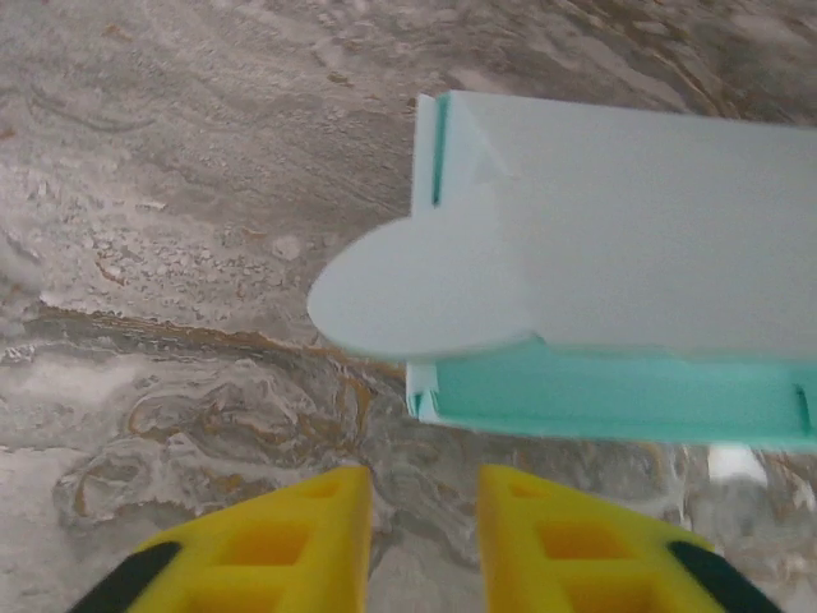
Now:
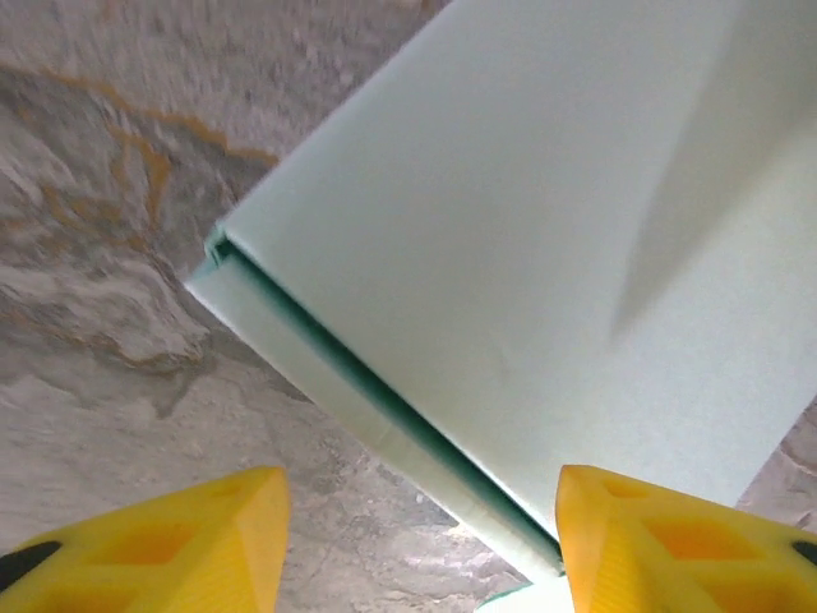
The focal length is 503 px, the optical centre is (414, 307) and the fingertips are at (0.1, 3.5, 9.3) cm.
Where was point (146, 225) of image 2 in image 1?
[355, 434]
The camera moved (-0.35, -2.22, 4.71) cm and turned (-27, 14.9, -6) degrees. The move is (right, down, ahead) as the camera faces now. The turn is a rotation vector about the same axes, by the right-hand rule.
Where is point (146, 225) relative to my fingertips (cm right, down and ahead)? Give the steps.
Same point in image 1: (355, 434)
Lens distortion: small
Corrected for the turn = (355, 434) rotated by (27, -14.9, 6) degrees = (212, 177)
Disparity in x = 212 - 146 = 66 px
Pixels from centre = 212 - 414 = -202 px
Depth = (focal length * move right - pixels from centre * move ahead) / disparity = (503 * (-0.35) - (-202) * 4.71) / 66 = (-176.05 - (-951.42)) / 66 = 775.37 / 66 = 11.7 cm
Right of the camera = (x - centre x) * depth / focal length = (146 - 414) * 11.7 / 503 = -6.2 cm
Down from the camera = (y - centre y) * depth / focal length = (225 - 307) * 11.7 / 503 = -1.9 cm
From the fingertips = (right, down, depth) - fingertips = (-6.2, -1.9, 11.7) - (0.1, 3.5, 9.3) = (-6.3, -5.4, 2.4) cm
Would closing now pinch that exact spot? no
